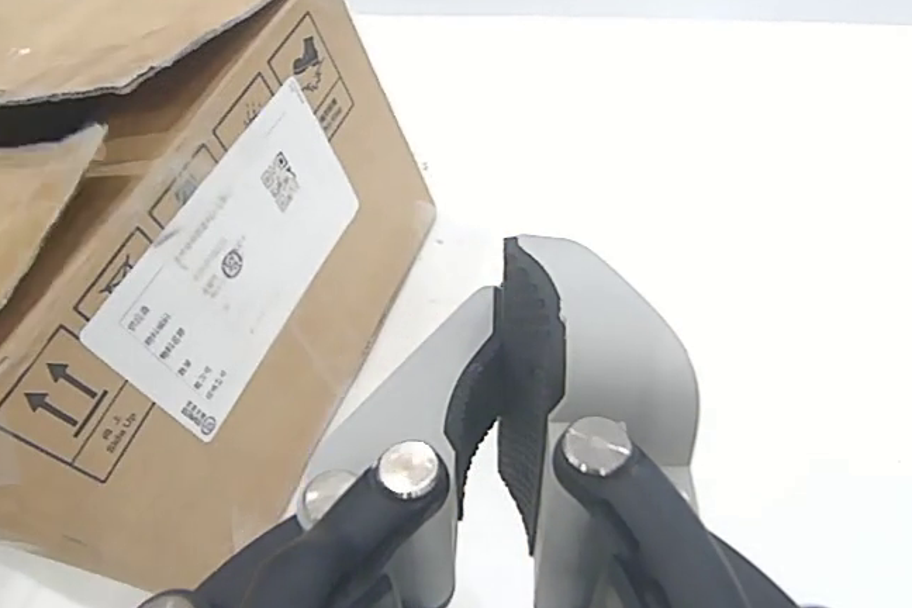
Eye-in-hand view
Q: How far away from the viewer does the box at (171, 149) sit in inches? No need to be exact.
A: ~9 in
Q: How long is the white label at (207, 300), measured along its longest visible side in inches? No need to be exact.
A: ~5 in
